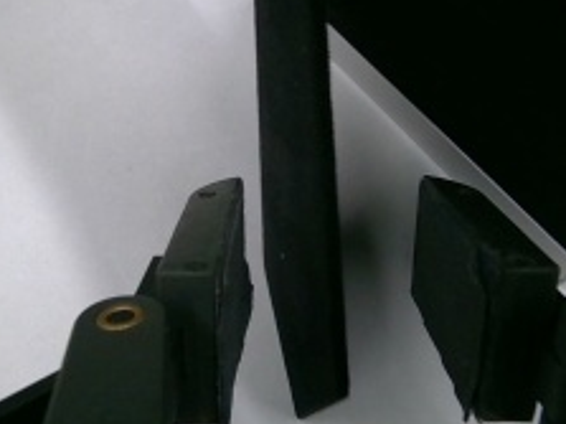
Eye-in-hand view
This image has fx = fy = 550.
Query: I want to know how far the point at column 346, row 199 is from the camera. Roughly is fine.
Result: It's roughly 0.18 m from the lens.
Query: Compute the norm of the vector from the point at column 262, row 369 to the point at column 348, row 90. Roughly is fine.
Result: It comes to 0.10 m.
Query: please estimate depth for the point at column 427, row 166
Roughly is fine.
Result: Close to 0.19 m.
